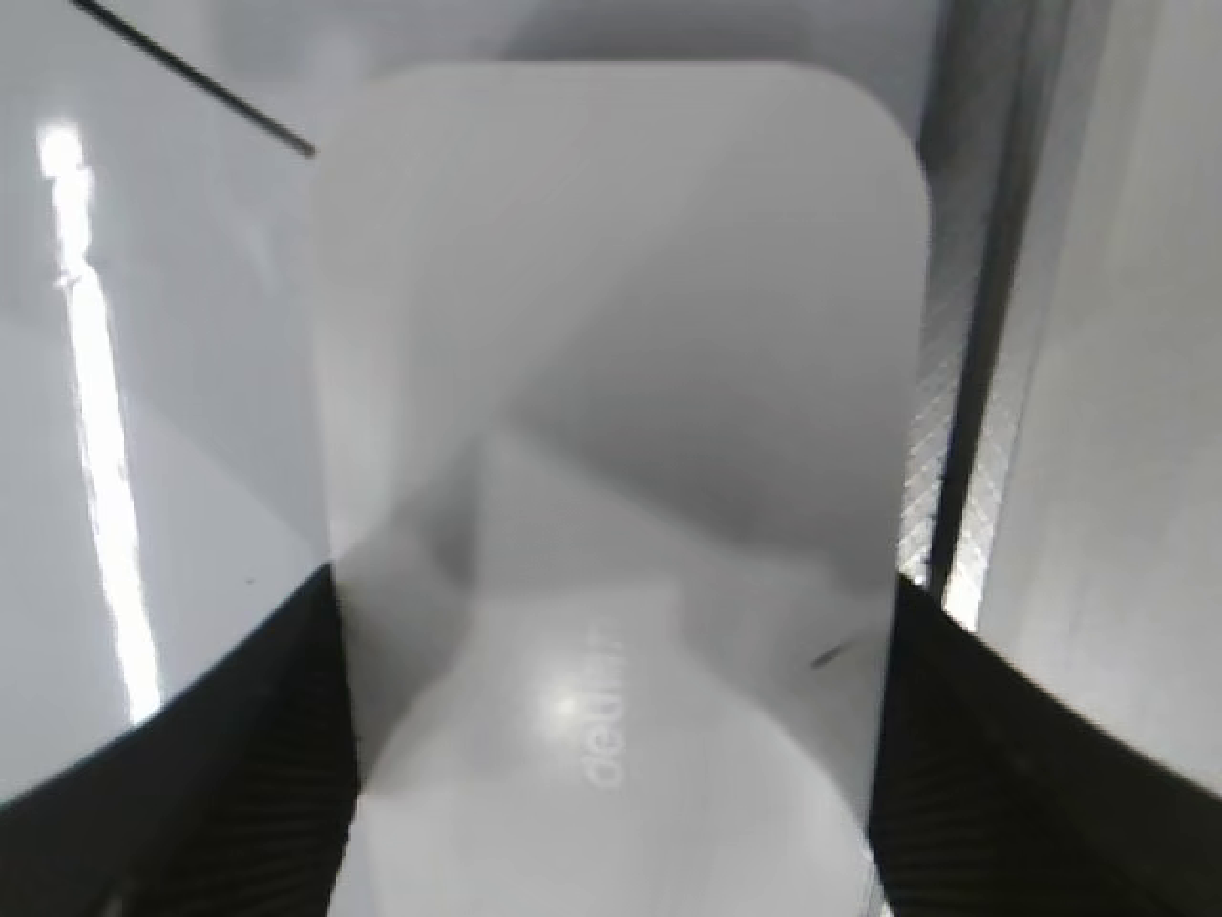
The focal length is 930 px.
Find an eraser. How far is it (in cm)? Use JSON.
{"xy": [611, 383], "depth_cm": 9.5}
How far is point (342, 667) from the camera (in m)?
0.10
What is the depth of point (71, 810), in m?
0.07
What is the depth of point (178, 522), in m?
0.14
